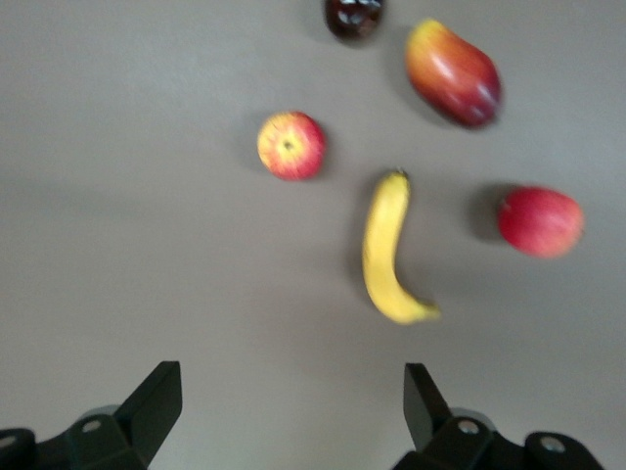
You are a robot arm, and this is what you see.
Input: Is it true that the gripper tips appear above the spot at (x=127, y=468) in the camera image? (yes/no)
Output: yes
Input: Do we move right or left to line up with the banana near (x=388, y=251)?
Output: right
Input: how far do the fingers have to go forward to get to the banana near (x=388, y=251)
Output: 276 mm
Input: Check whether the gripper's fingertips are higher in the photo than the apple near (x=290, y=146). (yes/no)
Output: no
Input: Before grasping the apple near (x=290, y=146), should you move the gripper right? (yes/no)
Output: no
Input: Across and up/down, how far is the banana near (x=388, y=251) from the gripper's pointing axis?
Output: right by 93 mm, up by 24 mm
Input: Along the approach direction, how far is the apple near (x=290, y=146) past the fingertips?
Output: 231 mm
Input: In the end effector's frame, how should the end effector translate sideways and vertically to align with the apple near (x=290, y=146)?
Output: left by 15 mm, up by 136 mm
